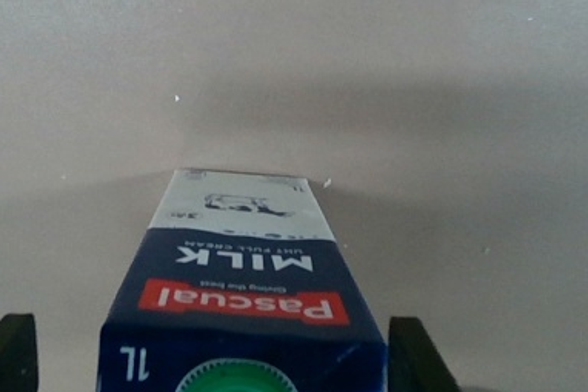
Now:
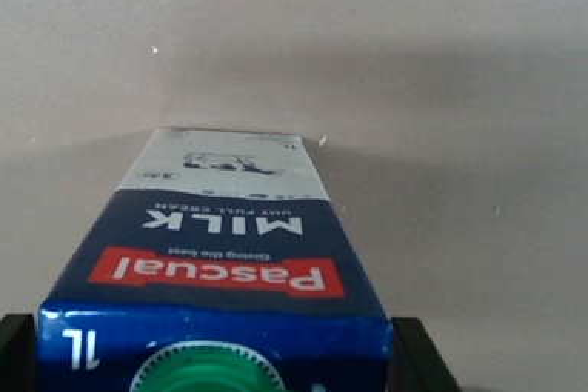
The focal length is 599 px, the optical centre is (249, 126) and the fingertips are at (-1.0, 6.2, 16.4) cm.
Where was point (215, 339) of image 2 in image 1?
[243, 357]
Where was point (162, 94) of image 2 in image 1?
[182, 138]
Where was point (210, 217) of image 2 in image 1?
[232, 254]
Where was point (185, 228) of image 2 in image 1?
[212, 263]
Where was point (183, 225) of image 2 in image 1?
[210, 260]
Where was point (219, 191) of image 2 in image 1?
[238, 231]
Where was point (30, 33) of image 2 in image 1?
[64, 80]
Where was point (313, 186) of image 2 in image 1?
[320, 227]
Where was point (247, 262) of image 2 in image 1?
[266, 293]
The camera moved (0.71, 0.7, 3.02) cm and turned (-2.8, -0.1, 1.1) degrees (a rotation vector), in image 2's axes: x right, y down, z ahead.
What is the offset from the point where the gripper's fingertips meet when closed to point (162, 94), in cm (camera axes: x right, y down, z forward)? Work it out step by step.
Same point in image 1: (182, 138)
Lens distortion: small
Without the rotation = (182, 138) rotated by (2.8, 0.1, -1.1) degrees = (183, 110)
Disparity in x = 183 - 162 = 21 px
Pixels from centre = 183 - 249 = -66 px
Depth = (focal length * move right - pixels from centre * move ahead) / disparity = (599 * 0.71 - (-66) * 3.02) / 21 = (425.29 - (-199.32)) / 21 = 624.61 / 21 = 29.7 cm
Right of the camera = (x - centre x) * depth / focal length = (162 - 249) * 29.7 / 599 = -4.3 cm
Down from the camera = (y - centre y) * depth / focal length = (94 - 126) * 29.7 / 599 = -1.6 cm
Offset = (right, down, depth) - fingertips = (-4.3, -1.6, 29.7) - (-1.0, 6.2, 16.4) = (-3.3, -7.8, 13.3) cm
Between the fingers? no
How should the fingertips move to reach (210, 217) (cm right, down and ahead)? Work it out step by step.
Same point in image 1: (232, 254)
Lens distortion: small
Without the rotation = (232, 254) rotated by (2.8, 0.1, -1.1) degrees = (235, 224)
Disparity in x = 235 - 210 = 25 px
Pixels from centre = 235 - 249 = -14 px
Depth = (focal length * move right - pixels from centre * move ahead) / disparity = (599 * 0.71 - (-14) * 3.02) / 25 = (425.29 - (-42.28)) / 25 = 467.57 / 25 = 18.7 cm
Right of the camera = (x - centre x) * depth / focal length = (210 - 249) * 18.7 / 599 = -1.2 cm
Down from the camera = (y - centre y) * depth / focal length = (217 - 126) * 18.7 / 599 = 2.8 cm
Offset = (right, down, depth) - fingertips = (-1.2, 2.8, 18.7) - (-1.0, 6.2, 16.4) = (-0.2, -3.4, 2.3) cm
Between the fingers? no
